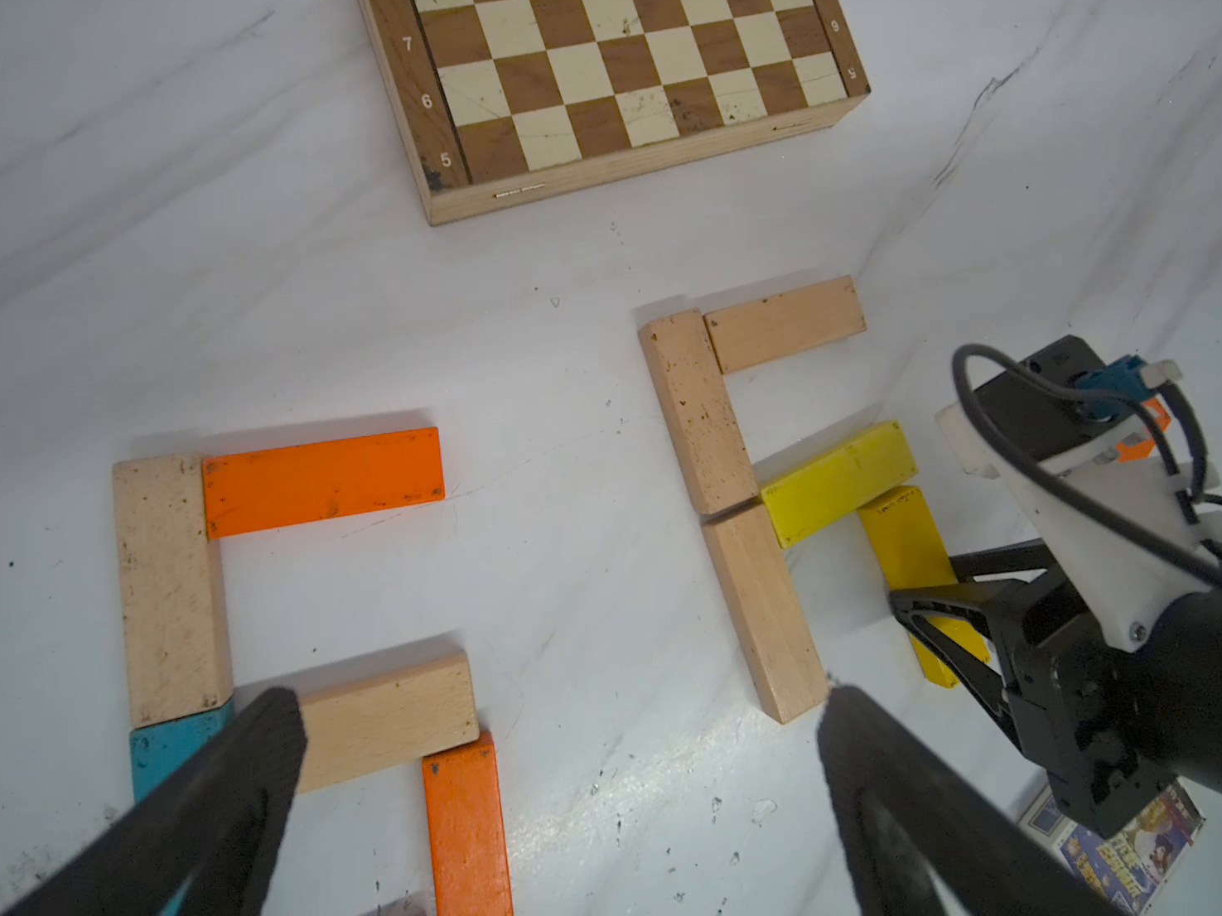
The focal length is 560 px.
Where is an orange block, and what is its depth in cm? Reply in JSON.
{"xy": [265, 489], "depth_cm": 21.8}
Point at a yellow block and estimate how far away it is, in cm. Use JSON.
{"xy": [866, 465], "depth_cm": 28.2}
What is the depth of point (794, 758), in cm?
26.7
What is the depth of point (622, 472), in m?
0.267
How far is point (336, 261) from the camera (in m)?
0.249
